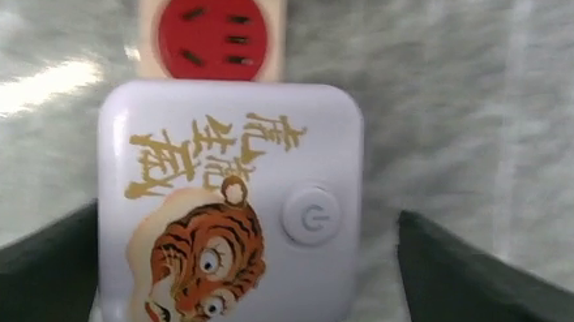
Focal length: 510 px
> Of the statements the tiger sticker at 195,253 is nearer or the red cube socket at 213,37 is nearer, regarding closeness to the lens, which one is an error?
The red cube socket is nearer
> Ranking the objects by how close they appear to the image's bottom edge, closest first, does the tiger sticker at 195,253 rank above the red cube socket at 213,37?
Yes
